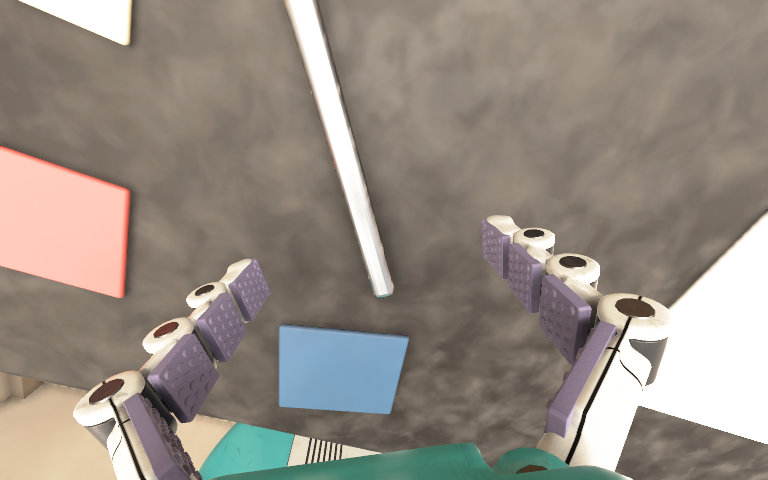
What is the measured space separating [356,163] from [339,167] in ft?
0.037

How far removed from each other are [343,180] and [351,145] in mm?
23

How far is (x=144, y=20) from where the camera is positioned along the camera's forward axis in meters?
0.164

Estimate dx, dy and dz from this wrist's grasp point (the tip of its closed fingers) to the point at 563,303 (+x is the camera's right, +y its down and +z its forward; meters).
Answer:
(0.060, 0.010, -0.066)

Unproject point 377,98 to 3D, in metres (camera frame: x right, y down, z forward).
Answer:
(-0.004, -0.092, 0.185)

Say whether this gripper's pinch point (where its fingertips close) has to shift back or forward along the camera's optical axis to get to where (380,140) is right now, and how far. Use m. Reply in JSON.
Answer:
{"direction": "forward", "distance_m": 0.047}

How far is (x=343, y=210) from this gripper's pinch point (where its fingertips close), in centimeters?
7.8

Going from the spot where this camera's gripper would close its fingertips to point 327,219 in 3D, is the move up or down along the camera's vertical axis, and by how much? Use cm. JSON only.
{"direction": "up", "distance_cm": 2.5}

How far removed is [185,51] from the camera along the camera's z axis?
171mm

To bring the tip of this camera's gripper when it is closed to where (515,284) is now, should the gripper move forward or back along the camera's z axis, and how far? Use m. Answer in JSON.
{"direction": "back", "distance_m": 0.035}

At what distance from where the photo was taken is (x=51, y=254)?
0.217 m

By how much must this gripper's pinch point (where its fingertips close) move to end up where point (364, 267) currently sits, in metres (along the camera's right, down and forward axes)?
(-0.010, 0.014, 0.088)

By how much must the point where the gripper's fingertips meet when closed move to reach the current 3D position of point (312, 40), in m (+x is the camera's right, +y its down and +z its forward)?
(-0.032, -0.118, 0.007)

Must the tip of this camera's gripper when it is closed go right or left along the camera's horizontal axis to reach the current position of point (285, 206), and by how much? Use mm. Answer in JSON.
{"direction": "left", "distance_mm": 67}

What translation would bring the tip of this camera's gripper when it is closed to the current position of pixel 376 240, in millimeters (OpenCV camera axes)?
(1, -8, 59)

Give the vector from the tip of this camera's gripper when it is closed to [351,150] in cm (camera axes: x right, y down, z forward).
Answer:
(-1.4, -6.6, 3.2)

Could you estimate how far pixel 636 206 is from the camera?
0.223 meters

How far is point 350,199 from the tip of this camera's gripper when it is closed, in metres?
0.060

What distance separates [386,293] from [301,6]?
0.189 m

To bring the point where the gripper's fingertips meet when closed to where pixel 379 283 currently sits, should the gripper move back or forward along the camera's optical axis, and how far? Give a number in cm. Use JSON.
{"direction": "forward", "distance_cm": 7.4}
